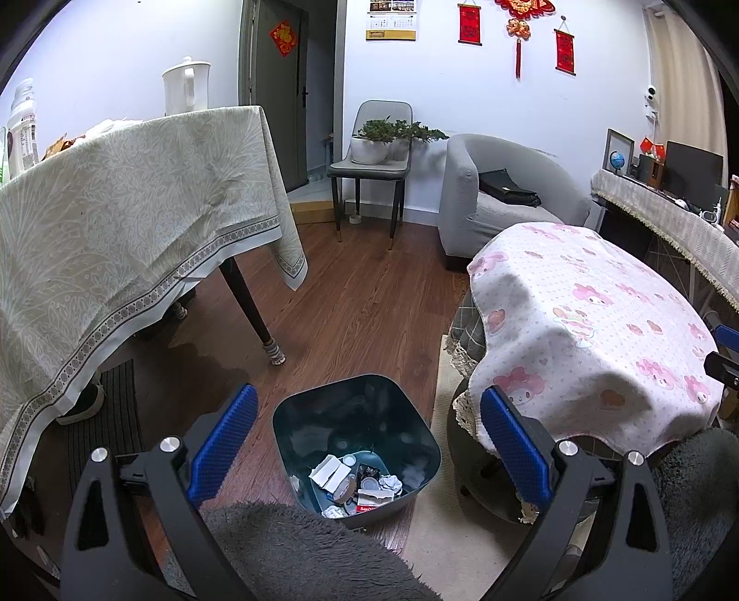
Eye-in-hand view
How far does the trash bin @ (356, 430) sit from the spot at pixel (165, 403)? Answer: 614 mm
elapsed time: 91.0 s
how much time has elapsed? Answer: 91.0 s
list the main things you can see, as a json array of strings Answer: ["trash bin", "table with patterned tablecloth", "white pitcher", "plastic bottle", "chair", "potted plant", "grey armchair", "black bag", "pink and white cloth", "monitor", "small globe", "red wall decorations", "calendar", "curtain", "door"]
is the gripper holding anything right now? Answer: no, nothing
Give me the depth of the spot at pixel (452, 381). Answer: 819 mm
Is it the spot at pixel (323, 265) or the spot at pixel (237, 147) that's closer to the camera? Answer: the spot at pixel (237, 147)
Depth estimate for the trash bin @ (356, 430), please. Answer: 586 mm
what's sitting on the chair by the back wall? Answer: a potted plant
